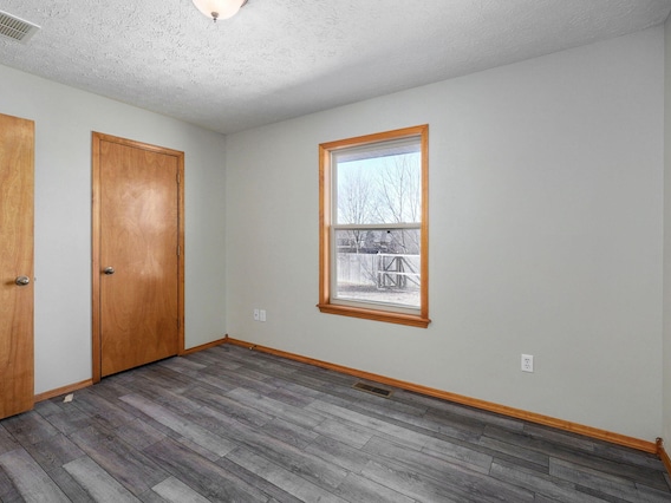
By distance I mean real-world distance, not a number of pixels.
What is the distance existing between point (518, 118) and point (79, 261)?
3.75 m

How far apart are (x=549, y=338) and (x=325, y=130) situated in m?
2.64

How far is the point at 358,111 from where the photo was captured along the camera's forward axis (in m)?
3.17

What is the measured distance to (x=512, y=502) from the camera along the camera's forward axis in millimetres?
1644

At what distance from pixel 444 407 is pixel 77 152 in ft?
12.2

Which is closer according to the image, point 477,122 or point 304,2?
point 304,2

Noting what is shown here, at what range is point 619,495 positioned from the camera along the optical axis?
1693mm

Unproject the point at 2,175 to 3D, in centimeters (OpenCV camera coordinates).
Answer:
(-238, -54, 236)

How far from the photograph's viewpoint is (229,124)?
150 inches

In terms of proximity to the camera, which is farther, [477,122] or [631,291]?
[477,122]

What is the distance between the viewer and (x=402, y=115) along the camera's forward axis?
115 inches

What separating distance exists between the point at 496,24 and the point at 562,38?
498 millimetres

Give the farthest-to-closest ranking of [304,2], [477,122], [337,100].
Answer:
1. [337,100]
2. [477,122]
3. [304,2]

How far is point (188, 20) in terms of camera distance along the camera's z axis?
6.49 ft

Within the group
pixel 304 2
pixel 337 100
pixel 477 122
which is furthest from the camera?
pixel 337 100

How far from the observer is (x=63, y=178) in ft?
9.16

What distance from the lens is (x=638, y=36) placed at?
2.06 m

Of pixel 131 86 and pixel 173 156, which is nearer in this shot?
pixel 131 86

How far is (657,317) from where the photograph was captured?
2038mm

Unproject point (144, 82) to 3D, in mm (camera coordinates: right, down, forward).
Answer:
(-1580, -1404, 2748)

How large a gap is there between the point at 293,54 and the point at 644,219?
8.24ft

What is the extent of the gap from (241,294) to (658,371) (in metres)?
3.74

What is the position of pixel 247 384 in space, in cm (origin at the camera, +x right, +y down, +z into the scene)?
(-79, 119, 299)
